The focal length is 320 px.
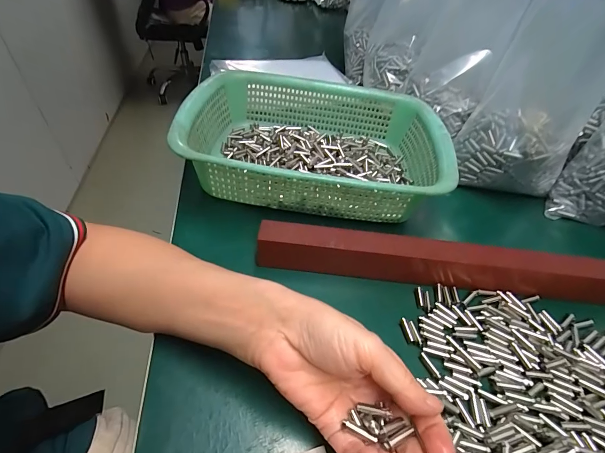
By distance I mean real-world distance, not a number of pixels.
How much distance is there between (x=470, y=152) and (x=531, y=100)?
10.1 cm

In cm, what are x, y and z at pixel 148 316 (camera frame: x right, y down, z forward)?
(-10.9, 6.4, 23.0)

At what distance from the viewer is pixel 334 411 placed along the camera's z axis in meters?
0.194

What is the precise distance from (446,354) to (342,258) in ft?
0.372

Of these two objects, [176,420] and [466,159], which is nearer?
[176,420]

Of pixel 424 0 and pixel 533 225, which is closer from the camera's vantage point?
pixel 533 225

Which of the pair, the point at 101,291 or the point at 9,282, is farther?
the point at 101,291

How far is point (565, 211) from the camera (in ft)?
1.331

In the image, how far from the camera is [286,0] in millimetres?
1202

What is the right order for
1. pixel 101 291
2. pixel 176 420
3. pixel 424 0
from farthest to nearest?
pixel 424 0, pixel 101 291, pixel 176 420

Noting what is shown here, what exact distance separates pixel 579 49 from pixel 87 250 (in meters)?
0.549

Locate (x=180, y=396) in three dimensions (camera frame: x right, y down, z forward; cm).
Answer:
(-8.4, 11.7, 22.3)

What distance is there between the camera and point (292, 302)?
0.203 meters

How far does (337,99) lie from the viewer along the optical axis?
18.12 inches

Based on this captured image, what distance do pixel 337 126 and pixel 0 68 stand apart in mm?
1175

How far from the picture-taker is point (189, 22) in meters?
1.891

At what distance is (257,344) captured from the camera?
0.199 metres

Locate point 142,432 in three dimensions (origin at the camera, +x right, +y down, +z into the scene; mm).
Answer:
(-102, 131, 207)

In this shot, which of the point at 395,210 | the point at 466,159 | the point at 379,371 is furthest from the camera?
the point at 466,159

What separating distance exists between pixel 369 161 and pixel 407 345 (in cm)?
22.5

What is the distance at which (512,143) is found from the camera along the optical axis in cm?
38.0

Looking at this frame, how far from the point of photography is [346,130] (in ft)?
1.586

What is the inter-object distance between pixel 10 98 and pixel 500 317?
1502 mm
